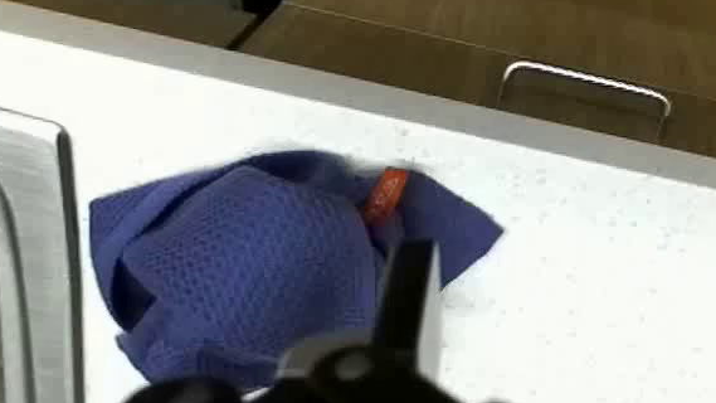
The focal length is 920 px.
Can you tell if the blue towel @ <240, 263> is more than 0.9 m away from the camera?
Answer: no
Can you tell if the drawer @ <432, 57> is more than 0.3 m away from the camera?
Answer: yes
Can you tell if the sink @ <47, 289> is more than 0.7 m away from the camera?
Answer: no
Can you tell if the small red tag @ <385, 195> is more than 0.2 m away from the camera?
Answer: yes
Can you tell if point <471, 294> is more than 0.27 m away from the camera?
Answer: yes
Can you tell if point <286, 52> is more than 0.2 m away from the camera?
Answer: yes
